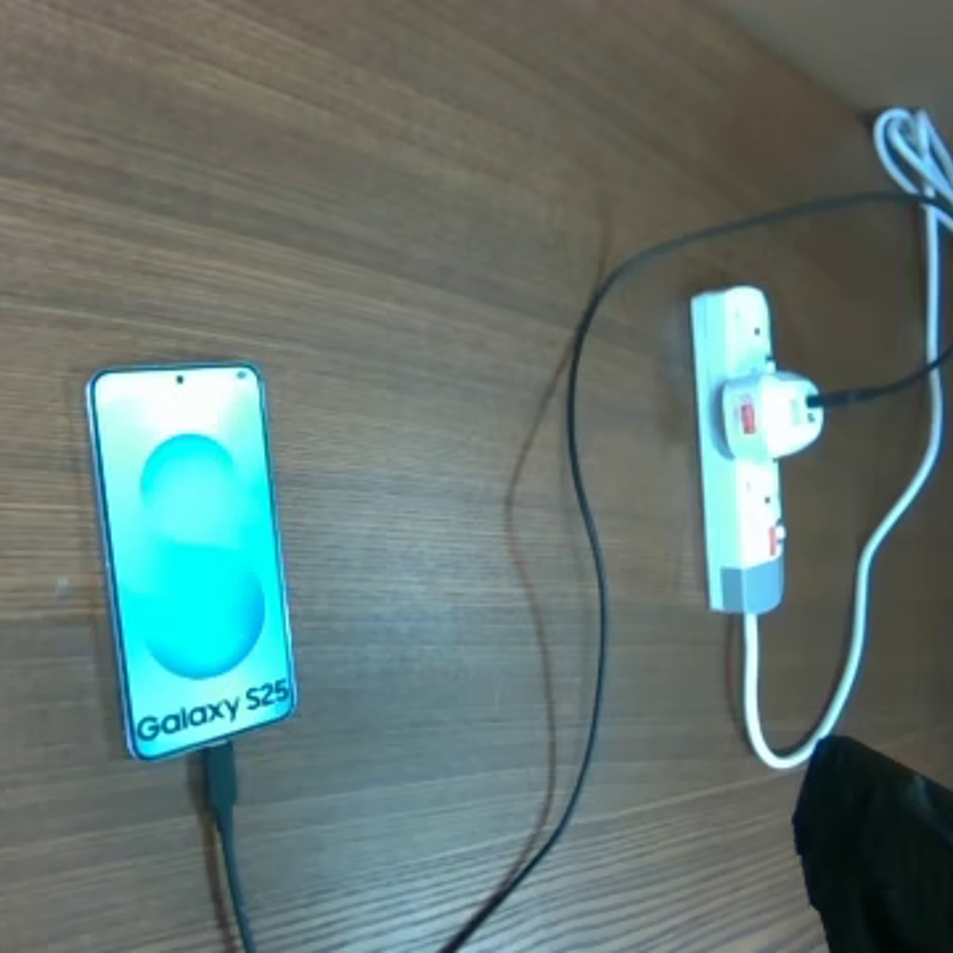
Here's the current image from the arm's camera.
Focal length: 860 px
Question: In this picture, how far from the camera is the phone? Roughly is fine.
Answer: 33 centimeters

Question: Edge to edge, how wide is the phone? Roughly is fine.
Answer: 7 centimeters

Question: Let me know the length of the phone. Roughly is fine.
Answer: 15 centimeters

